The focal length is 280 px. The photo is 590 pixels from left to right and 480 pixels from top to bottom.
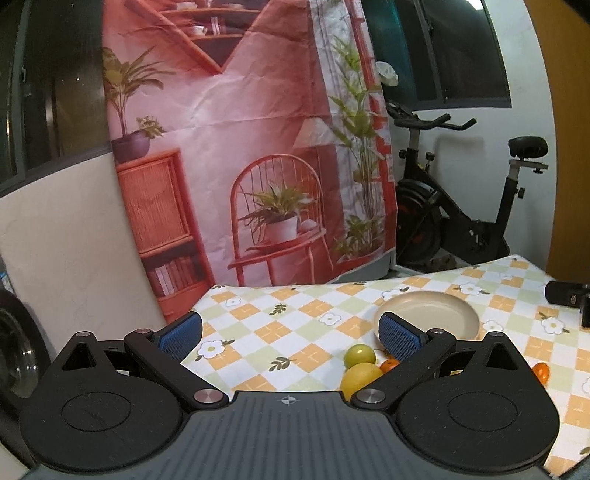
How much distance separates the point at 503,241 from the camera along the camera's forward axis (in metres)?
1.04

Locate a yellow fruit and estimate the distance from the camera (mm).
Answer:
(360, 375), 312 mm

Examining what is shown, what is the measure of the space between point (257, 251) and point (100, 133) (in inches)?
34.21

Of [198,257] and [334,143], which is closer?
[198,257]

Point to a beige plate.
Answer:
[435, 310]

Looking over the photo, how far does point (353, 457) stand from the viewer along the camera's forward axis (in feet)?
0.13

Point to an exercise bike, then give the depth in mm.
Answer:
[461,222], 1105 mm

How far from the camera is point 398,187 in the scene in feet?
4.70

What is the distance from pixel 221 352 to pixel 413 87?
1931 mm

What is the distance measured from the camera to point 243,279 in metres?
1.01

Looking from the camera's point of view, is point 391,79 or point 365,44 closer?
point 365,44

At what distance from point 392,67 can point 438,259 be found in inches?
55.06

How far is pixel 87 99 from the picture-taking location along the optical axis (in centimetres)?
83.1

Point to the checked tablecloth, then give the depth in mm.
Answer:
(295, 325), 523 mm

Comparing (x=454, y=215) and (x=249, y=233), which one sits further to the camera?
(x=454, y=215)

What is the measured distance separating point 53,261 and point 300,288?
3.279 ft

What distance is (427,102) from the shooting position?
4.749ft

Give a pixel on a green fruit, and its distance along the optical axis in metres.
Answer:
(360,355), 0.363 metres

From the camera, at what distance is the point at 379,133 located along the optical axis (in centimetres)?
124.0

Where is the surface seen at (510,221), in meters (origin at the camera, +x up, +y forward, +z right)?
(0.158, 1.161, 1.222)

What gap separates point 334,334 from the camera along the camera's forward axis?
0.48 meters

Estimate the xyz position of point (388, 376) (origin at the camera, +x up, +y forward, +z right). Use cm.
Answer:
(-3.5, 6.7, 2.7)

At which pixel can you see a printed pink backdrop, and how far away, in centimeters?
[240,148], 88.5 centimeters
